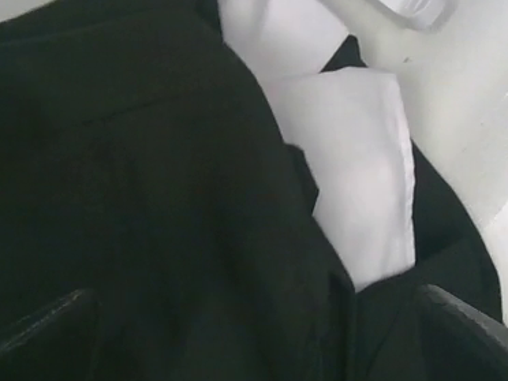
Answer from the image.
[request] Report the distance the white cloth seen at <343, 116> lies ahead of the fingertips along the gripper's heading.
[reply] 175 mm
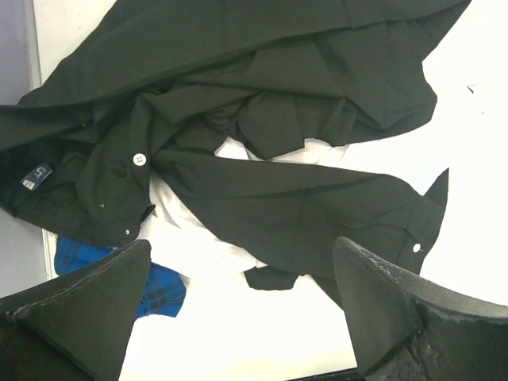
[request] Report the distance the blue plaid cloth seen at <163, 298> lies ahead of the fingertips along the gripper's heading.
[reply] 58 mm
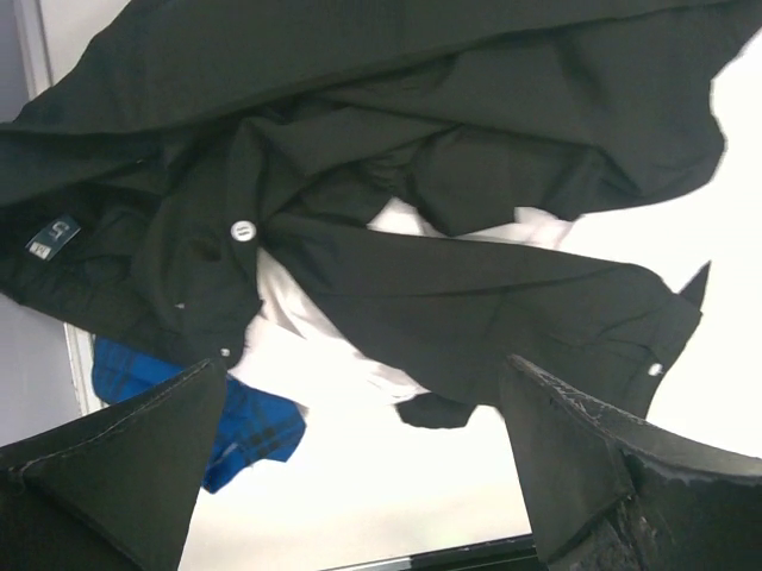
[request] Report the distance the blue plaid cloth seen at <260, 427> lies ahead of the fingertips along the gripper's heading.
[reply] 61 mm
